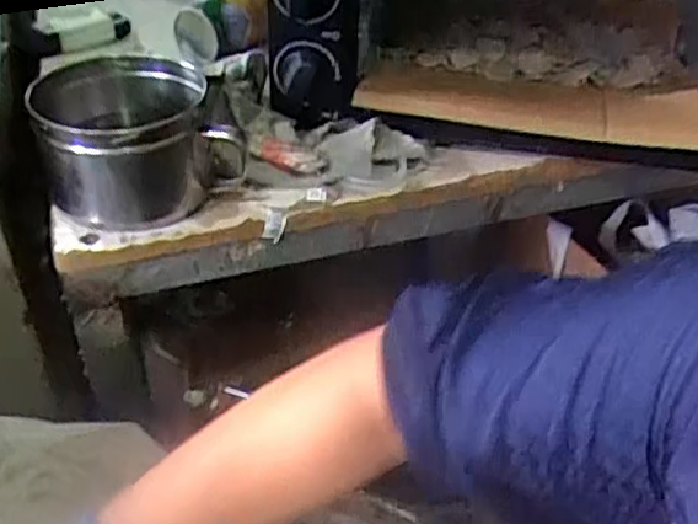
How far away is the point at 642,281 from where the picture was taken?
278 millimetres

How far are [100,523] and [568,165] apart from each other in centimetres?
51.7

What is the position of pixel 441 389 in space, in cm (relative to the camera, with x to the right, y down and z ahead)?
(4.3, 5.8, 34.1)

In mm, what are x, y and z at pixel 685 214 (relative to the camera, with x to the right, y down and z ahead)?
(587, -83, 1301)

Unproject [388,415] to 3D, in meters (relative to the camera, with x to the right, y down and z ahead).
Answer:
(0.020, 0.076, 0.367)

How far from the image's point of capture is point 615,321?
0.909 feet

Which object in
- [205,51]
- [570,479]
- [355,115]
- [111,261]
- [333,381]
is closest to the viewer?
[570,479]

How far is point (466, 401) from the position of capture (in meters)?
0.33

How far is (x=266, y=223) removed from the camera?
2.013ft

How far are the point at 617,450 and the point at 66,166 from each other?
1.495 ft

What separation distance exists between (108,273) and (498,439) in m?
0.37

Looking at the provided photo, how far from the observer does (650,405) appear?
0.821ft

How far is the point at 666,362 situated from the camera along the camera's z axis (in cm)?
24.6

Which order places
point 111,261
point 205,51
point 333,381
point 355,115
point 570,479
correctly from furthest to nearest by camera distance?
point 205,51 → point 355,115 → point 111,261 → point 333,381 → point 570,479

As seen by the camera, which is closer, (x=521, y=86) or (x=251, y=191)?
(x=251, y=191)

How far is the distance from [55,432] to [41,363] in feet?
0.20

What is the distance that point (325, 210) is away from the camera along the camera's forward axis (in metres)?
0.63

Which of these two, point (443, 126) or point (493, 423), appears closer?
point (493, 423)

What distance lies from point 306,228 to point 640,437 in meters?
0.41

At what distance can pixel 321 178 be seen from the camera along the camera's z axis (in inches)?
25.29

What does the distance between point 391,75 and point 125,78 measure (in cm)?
27.1

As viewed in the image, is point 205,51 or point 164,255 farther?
point 205,51

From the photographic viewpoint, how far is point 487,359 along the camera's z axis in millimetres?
330
